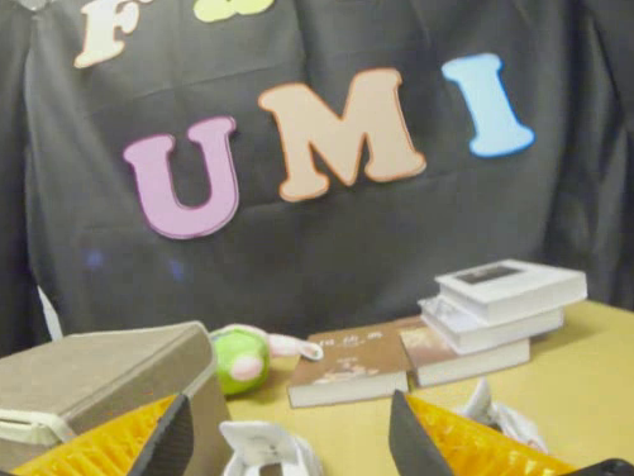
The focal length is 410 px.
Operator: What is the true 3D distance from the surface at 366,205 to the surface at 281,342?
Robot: About 471 mm.
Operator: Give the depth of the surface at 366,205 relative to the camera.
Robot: About 983 mm.
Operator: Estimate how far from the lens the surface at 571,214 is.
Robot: About 940 mm.
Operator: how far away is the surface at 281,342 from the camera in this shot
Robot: About 648 mm.
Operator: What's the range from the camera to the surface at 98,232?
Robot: About 1029 mm.
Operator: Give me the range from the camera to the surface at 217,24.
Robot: About 1013 mm.
